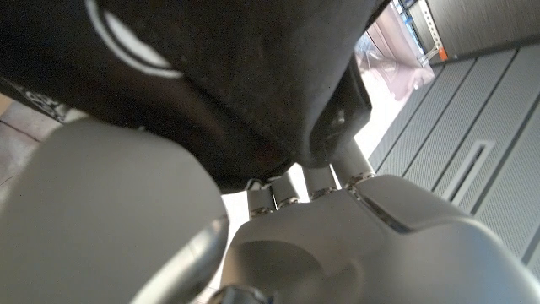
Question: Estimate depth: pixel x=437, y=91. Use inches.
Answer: Close to 60.5 inches.

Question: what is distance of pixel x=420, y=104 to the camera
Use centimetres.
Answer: I'd estimate 159.0 centimetres.

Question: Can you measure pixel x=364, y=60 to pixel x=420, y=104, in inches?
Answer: Roughly 55.0 inches.

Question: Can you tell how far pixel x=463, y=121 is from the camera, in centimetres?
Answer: The camera is 125.8 centimetres from pixel x=463, y=121.

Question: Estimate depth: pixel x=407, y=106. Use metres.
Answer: It's about 1.680 metres away.

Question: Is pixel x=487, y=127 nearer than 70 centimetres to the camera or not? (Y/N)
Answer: N.

